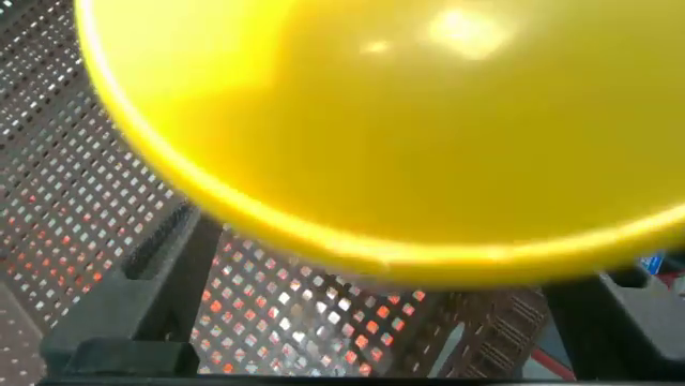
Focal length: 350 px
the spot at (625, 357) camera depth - 2.9 inches
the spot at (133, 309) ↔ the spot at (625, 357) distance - 4.1 inches
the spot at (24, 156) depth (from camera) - 11.7 inches
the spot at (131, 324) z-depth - 2.7 inches
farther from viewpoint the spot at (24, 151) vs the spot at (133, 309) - the spot at (24, 151)
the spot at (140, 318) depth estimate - 2.8 inches
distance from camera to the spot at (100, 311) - 2.8 inches
